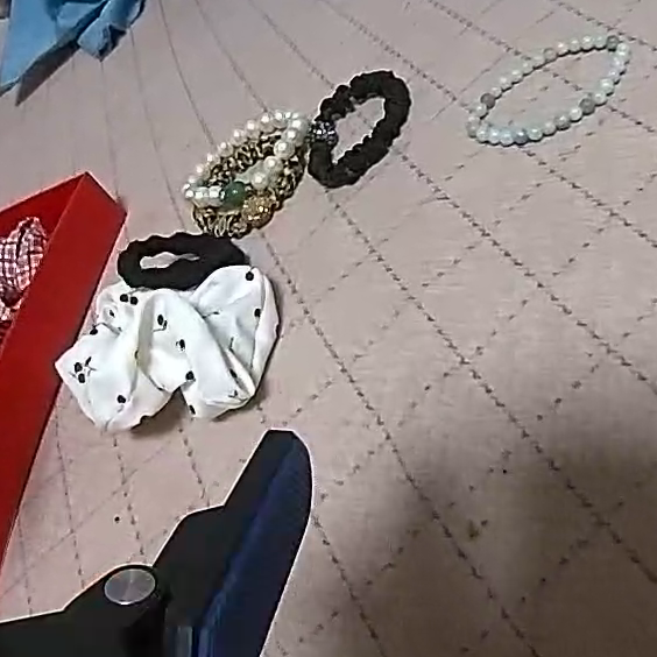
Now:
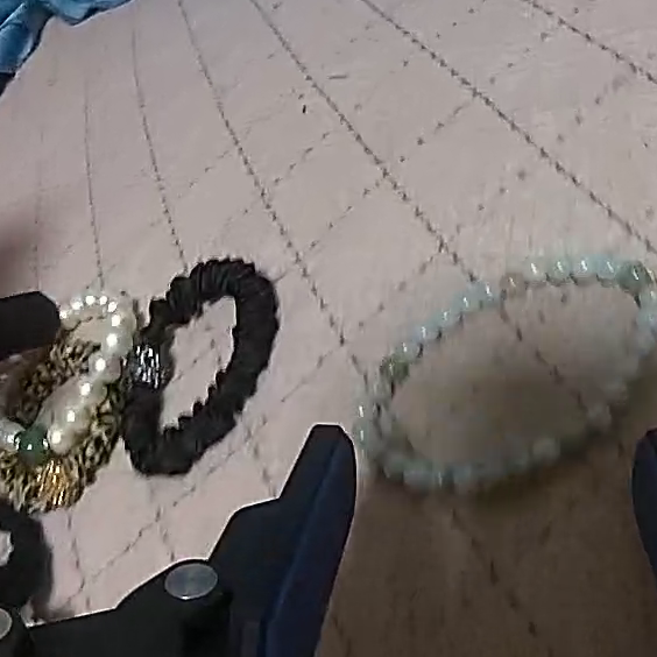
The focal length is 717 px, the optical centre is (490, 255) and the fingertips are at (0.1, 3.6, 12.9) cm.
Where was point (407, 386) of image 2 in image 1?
[495, 107]
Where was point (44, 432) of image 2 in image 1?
[245, 182]
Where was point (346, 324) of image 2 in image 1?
[455, 91]
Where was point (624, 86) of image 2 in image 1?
out of view
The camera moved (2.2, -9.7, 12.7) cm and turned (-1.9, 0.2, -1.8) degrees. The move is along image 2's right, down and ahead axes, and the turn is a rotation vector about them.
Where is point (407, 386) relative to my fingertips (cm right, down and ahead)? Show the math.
Same point in image 1: (495, 107)
Lens distortion: small
Without the rotation = (495, 107) rotated by (1.9, -0.2, 1.8) degrees = (498, 82)
Shift in y = 82 - 386 = -304 px
Pixels from centre = 82 - 255 = -173 px
Depth = (focal length × move down - pixels from centre × move ahead) / shift = (717 × (-9.7) - (-173) × 12.7) / (-304) = (-6954.9 - (-2197.1)) / (-304) = -4757.8 / (-304) = 15.7 cm
Right of the camera = (x - centre x) × depth / focal length = (407 - 490) × 15.7 / 717 = -1.8 cm
Down from the camera = (y - centre y) × depth / focal length = (386 - 255) × 15.7 / 717 = 2.9 cm
From the fingertips = (right, down, depth) - fingertips = (-1.8, 2.9, 15.7) - (0.1, 3.6, 12.9) = (-1.9, -0.7, 2.8) cm
Between the fingers? no
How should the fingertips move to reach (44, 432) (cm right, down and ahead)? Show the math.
Same point in image 1: (245, 182)
Lens distortion: too large to triangulate
Estimated depth ≈ 17.7 cm
Right of the camera ≈ -13.2 cm
Down from the camera ≈ 5.2 cm
From the fingertips = (right, down, depth) - fingertips = (-13.2, 5.2, 17.7) - (0.1, 3.6, 12.9) = (-13.3, 1.6, 4.8) cm
Between the fingers? no
